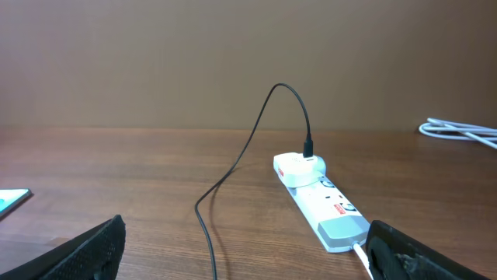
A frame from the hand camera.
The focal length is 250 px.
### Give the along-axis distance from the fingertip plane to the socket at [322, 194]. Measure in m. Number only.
0.220

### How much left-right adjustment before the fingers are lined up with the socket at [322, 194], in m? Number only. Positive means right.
0.106

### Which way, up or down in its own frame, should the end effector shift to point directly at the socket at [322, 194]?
down

